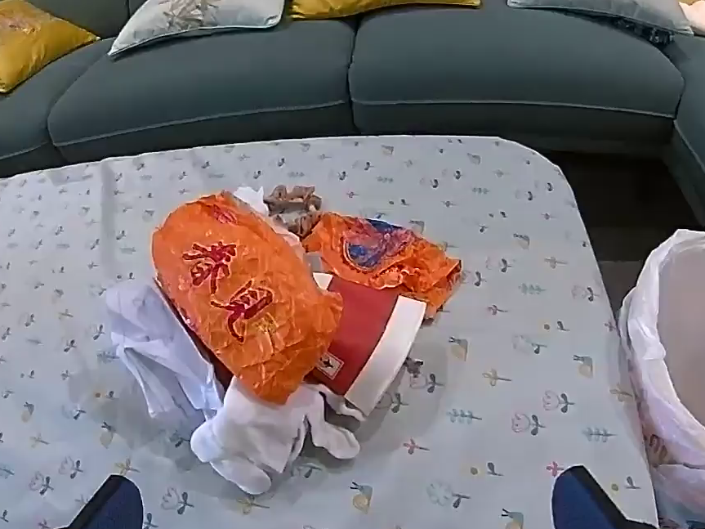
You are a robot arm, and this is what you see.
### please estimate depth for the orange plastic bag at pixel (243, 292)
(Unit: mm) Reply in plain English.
I'd say 300 millimeters.

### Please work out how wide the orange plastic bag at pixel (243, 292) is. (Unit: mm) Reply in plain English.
It's about 80 millimeters across.

